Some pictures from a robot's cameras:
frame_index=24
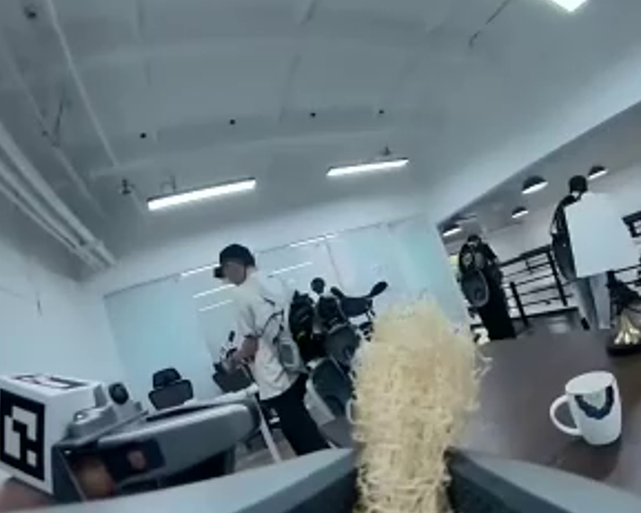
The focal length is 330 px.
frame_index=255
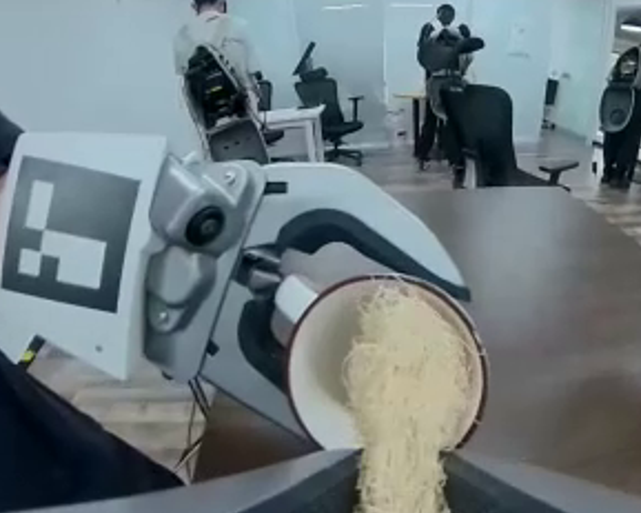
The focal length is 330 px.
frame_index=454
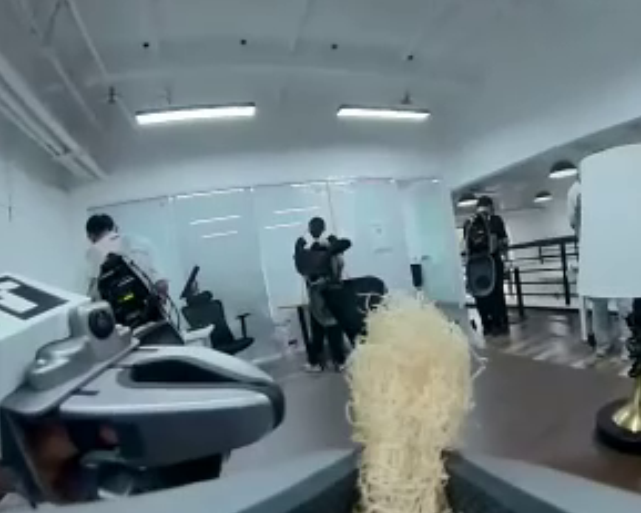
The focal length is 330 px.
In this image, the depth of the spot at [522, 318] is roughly 3.7 m.
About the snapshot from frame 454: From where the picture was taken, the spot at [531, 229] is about 4.4 m away.
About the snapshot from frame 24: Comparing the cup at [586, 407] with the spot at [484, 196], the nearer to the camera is the cup at [586, 407].
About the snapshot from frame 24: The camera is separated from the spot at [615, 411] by 0.3 m.
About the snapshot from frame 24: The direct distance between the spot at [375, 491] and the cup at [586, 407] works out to 0.5 m.
